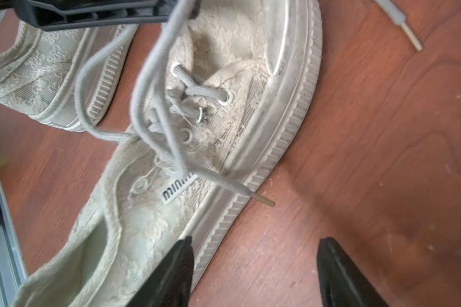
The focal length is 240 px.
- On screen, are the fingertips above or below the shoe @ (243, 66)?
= below
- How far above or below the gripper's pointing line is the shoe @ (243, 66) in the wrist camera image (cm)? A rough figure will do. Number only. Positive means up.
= 5
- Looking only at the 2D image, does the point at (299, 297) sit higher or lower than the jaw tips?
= lower
